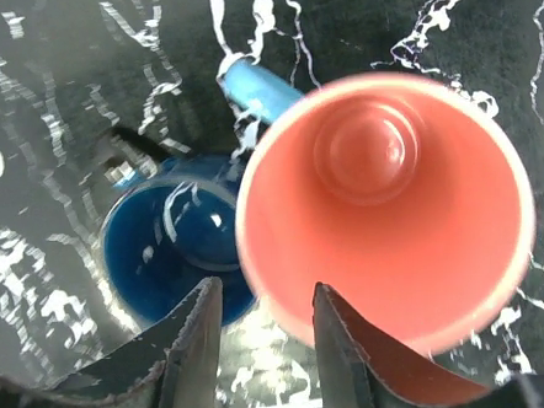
Checking: how far is the spot located at (x=169, y=251) from the salmon-pink tumbler located at (x=383, y=208), in mm? Digits only. -> 140
How much more distant from the viewpoint is the spot located at (x=169, y=251) than point (x=491, y=172), in mm? Digits only. -> 152
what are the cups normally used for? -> holding drinks
Who's farther from the camera here, point (x=431, y=285) or the salmon-pink tumbler located at (x=383, y=208)? -> salmon-pink tumbler located at (x=383, y=208)
Which sits in front relative to the camera, point (x=299, y=73) or point (x=345, y=384)? -> point (x=345, y=384)
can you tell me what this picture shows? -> a gripper's two dark fingers reach toward a large orange cup and a smaller blue cup on a dark surface with white marble-like veins.
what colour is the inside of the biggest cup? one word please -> orange
